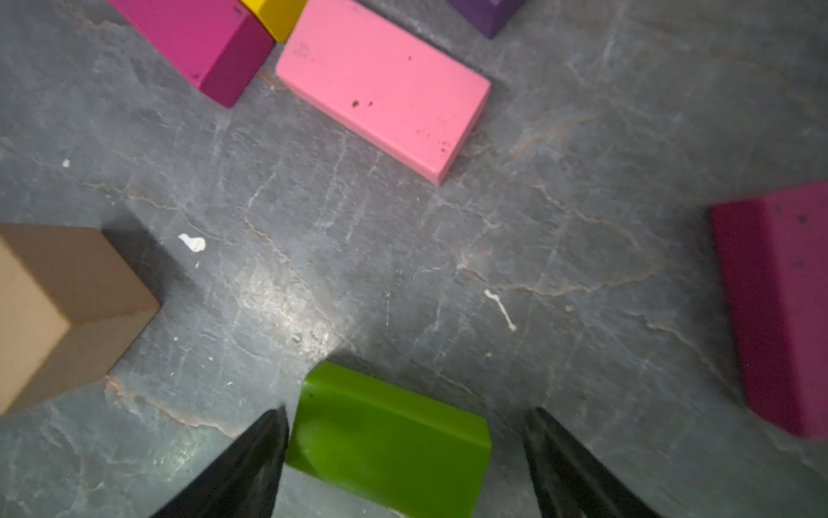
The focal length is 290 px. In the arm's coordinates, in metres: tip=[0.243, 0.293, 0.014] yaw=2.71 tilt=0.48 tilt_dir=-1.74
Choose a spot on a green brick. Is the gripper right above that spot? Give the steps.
Green brick: pixel (390, 444)
Going straight down, the gripper lands at: (407, 423)
Offset right in the image ≈ -0.004 m
Offset up in the image ≈ -0.002 m
Image right, in the arm's axes = (cos(yaw), sin(yaw)) = (cos(2.71), sin(2.71)) = (-0.908, 0.418)
Image up, in the arm's axes = (-sin(yaw), cos(yaw)) = (-0.418, -0.908)
Move = offset right · image right + offset up · image up = -0.004 · (-0.908, 0.418) + (-0.002) · (-0.418, -0.908) = (0.004, 0.000) m
Target = tip + move = (0.243, 0.293) + (0.004, 0.000) = (0.247, 0.293) m
Distance to move = √(0.004² + 0.000²) = 0.004 m
Lined up (within 0.02 m)? 0.004 < 0.02, so yes
